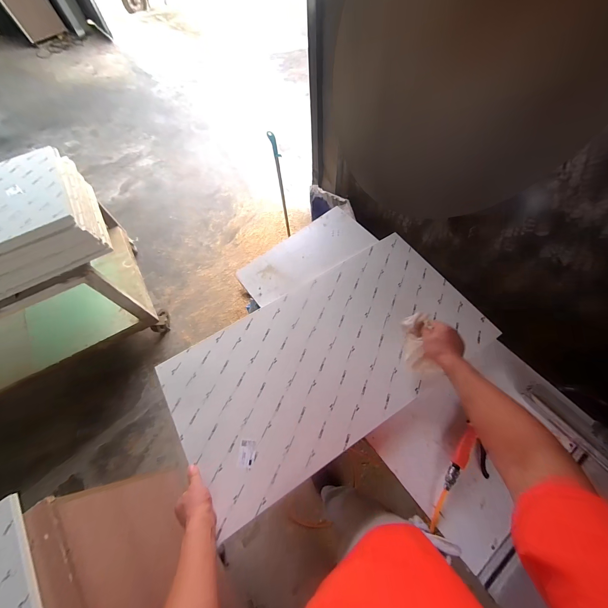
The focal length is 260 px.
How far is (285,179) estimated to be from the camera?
230.9cm

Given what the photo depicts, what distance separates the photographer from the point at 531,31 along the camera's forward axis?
2.006 feet

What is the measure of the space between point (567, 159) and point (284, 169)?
215.2 centimetres

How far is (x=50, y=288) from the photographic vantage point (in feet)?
3.31

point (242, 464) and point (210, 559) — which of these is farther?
point (242, 464)

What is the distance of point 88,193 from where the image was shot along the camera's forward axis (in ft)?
3.57

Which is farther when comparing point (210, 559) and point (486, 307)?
point (486, 307)

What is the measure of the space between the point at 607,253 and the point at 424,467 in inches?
28.24

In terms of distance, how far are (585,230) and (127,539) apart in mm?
1448

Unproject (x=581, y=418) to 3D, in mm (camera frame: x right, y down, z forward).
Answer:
(705, 290, 664)

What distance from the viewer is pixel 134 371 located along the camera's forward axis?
155.9cm

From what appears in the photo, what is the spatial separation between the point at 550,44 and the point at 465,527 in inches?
44.06

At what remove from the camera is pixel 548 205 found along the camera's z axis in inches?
26.97

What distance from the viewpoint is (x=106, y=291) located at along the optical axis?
1130 mm

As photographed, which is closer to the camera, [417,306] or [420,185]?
[417,306]

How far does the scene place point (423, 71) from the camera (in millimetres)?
816

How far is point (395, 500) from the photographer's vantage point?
122.6 cm

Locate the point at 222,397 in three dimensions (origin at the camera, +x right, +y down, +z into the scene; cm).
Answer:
(-22.0, 25.3, 70.7)

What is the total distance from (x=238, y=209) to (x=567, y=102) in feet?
6.61

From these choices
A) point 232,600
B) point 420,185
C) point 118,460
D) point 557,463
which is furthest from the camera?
point 118,460

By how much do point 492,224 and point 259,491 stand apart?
1020 millimetres

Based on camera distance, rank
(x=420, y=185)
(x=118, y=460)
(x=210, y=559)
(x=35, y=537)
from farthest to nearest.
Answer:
1. (x=118, y=460)
2. (x=420, y=185)
3. (x=35, y=537)
4. (x=210, y=559)

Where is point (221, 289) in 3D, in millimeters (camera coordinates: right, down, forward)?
(-563, -100, 1782)
